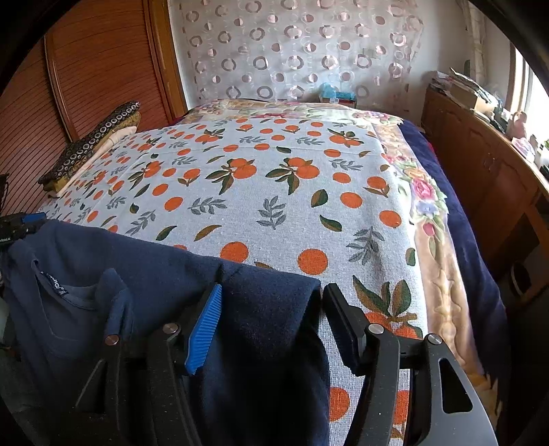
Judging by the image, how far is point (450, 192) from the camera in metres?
0.525

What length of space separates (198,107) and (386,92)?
1.421 m

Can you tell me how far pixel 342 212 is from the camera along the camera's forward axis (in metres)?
0.154

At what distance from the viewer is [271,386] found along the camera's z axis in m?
0.077

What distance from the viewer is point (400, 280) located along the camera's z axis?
4.49 inches

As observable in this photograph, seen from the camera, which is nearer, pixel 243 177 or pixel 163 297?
pixel 163 297

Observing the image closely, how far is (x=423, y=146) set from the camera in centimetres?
71.1

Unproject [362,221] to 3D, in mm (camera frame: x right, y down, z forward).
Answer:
(65, -9, 147)

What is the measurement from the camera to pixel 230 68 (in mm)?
1398

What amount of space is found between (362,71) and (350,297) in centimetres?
180.8

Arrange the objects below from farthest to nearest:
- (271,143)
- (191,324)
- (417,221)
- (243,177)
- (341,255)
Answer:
1. (417,221)
2. (271,143)
3. (243,177)
4. (341,255)
5. (191,324)

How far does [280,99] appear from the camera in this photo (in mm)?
1569

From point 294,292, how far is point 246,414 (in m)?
0.064

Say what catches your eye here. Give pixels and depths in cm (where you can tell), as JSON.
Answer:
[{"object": "wooden cabinet", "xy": [487, 165]}, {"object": "orange-print cloth", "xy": [275, 192], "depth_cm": 17.4}, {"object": "wooden wardrobe", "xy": [86, 69]}]

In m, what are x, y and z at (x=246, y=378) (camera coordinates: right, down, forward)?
(-0.013, 0.065, 0.079)

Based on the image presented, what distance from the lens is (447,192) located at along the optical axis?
1.709 feet

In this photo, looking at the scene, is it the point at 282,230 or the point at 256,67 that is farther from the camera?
the point at 256,67

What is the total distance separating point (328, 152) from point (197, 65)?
1987 millimetres
